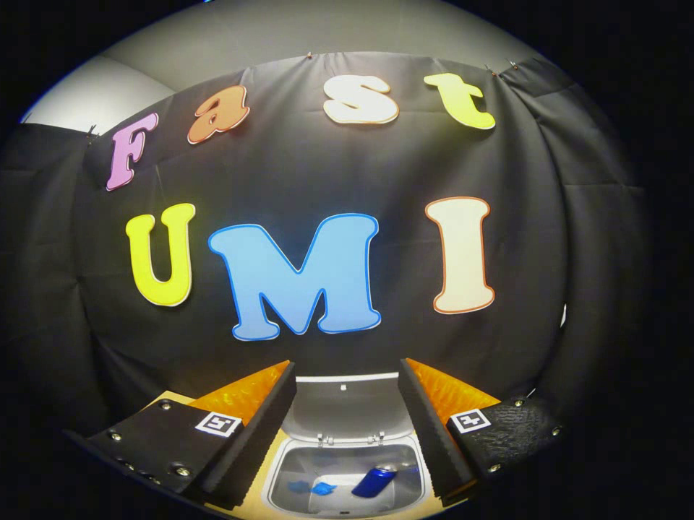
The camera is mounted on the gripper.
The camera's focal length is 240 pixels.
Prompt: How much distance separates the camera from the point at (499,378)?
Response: Roughly 50.4 cm

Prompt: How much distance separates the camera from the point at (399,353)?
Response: Roughly 50.5 cm

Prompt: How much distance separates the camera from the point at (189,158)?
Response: Roughly 42.1 cm

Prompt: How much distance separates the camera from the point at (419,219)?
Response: Roughly 48.1 cm

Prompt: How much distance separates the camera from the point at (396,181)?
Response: Roughly 47.1 cm

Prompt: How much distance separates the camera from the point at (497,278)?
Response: Roughly 49.5 cm

